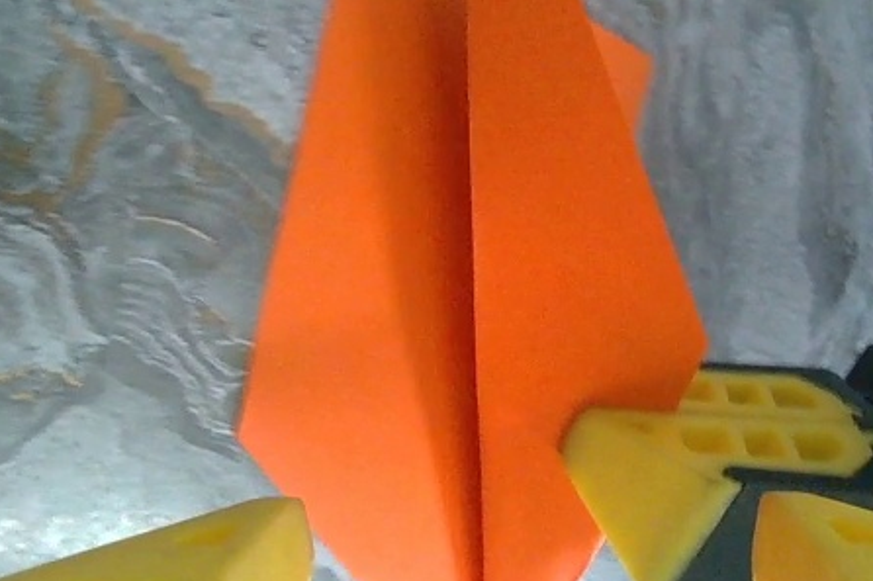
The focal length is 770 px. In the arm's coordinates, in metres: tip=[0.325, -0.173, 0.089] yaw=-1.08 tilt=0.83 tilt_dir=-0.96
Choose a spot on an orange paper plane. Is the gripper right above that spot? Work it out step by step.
Orange paper plane: pixel (459, 386)
Spot straight below the gripper: (235, 346)
Error right in the picture ≈ 0.044 m
Error up in the picture ≈ -0.024 m
Picture right, in the arm's axes = (cos(yaw), sin(yaw)) = (cos(-1.08), sin(-1.08)) = (0.471, -0.882)
Picture up, in the arm's axes = (-sin(yaw), cos(yaw)) = (0.882, 0.471)
Move = error right × picture right + error up × picture up = 0.044 × (0.471, -0.882) + (-0.024) × (0.882, 0.471) = (0.000, -0.050) m
New position = tip + move = (0.325, -0.173) + (0.000, -0.050) = (0.325, -0.223) m
Length of the move = √(0.000² + (-0.050)²) = 0.050 m
Lined up (within 0.02 m)? 0.050 ≥ 0.02, so no
